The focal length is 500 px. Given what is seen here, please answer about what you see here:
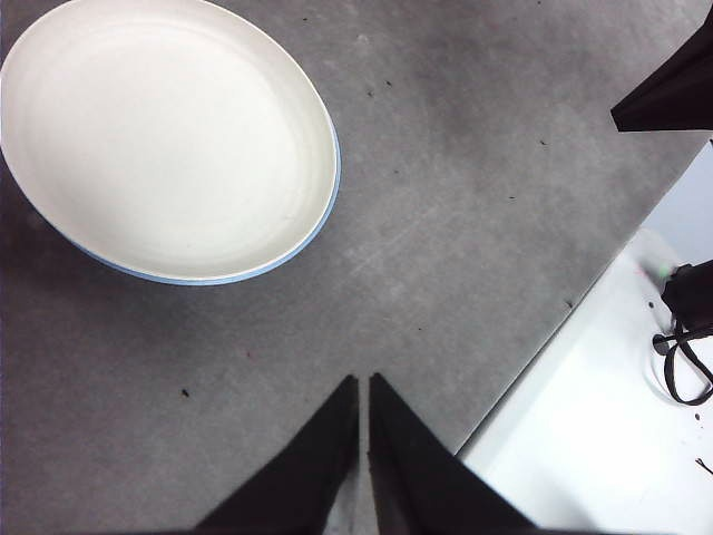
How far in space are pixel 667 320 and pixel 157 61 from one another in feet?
1.604

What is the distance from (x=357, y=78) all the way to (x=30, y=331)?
0.302 metres

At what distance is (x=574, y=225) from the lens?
0.477m

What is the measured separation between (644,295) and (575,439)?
0.556 feet

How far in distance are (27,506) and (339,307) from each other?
0.682ft

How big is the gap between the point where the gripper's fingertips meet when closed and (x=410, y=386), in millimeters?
247

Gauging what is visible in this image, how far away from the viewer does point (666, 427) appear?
0.443 meters

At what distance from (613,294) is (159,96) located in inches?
16.20

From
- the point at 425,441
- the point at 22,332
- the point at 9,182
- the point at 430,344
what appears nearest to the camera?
the point at 425,441

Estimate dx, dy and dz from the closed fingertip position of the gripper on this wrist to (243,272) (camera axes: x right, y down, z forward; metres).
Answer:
(-0.071, -0.027, 0.167)

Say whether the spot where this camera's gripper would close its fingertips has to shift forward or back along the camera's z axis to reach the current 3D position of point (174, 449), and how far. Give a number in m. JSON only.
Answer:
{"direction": "forward", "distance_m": 0.169}

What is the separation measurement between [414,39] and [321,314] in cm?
28.1

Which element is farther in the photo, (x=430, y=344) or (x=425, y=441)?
(x=430, y=344)

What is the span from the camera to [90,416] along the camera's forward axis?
0.281 m

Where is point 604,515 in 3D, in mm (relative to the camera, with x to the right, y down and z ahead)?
(184, 190, 390)

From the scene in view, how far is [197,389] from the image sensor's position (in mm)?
307

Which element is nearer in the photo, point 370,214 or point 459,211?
point 370,214

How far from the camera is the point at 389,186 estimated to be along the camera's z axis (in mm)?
408

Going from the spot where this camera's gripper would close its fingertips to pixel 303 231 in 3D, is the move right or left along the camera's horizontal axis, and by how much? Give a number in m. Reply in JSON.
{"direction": "left", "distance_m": 0.040}

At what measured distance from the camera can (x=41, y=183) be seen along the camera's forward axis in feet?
0.884

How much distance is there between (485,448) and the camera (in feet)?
1.211

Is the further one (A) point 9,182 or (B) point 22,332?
(A) point 9,182

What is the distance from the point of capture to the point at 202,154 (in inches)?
13.40

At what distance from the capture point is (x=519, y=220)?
1.488ft

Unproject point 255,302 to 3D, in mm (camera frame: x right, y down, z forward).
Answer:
(-73, 23, 339)

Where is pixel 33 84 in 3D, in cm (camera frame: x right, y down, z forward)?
(-18.3, -10.2, 28.1)

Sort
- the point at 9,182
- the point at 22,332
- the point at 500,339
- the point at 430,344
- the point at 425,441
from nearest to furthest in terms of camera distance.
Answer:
the point at 425,441
the point at 22,332
the point at 9,182
the point at 430,344
the point at 500,339
